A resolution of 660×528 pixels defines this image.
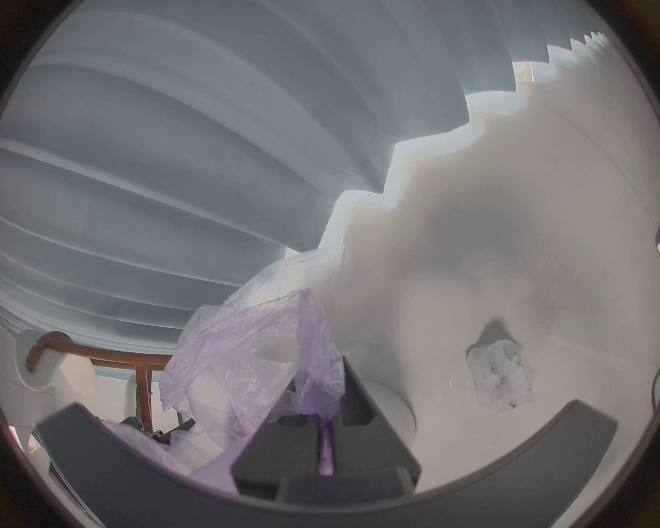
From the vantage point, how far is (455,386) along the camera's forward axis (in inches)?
8.32

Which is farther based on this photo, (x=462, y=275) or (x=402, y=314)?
(x=402, y=314)

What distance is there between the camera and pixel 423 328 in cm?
27.4

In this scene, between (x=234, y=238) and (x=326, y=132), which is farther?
(x=234, y=238)

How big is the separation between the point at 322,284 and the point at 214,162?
1.156 ft

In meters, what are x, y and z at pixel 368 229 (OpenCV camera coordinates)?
(0.087, -0.079, 0.401)

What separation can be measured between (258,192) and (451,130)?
413mm

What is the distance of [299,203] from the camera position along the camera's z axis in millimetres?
378

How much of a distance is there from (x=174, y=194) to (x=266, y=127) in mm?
188

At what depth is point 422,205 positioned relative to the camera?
1.067 feet

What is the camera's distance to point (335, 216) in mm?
446

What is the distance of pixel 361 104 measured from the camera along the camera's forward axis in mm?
244

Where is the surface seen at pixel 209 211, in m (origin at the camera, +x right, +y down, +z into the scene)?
(-0.201, -0.088, 0.261)

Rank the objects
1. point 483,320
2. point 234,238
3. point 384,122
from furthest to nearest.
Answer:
1. point 234,238
2. point 384,122
3. point 483,320

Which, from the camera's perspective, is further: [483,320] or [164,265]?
[164,265]

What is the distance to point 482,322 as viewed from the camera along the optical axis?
0.214 meters

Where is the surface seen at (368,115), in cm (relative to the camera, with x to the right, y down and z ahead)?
(6.9, -26.7, 26.6)

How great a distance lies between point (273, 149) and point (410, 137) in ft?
0.956

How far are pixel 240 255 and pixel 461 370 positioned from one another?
20.50 inches

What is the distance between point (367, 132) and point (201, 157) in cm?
29.0

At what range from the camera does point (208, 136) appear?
8.75 inches

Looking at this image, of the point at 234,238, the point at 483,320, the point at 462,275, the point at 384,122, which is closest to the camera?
the point at 483,320

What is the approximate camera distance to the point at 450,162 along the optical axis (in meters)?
0.296
